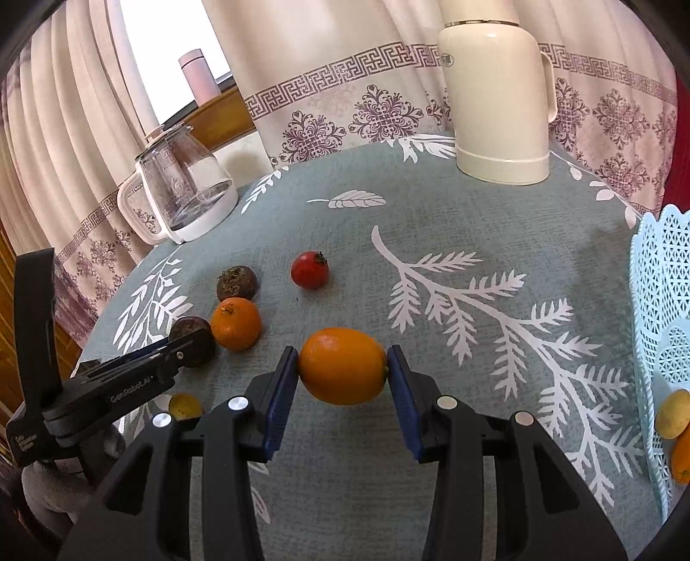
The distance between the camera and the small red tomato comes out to 19.9 cm.
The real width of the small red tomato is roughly 3.0 cm.
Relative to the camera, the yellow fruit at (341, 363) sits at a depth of 10.5 cm.
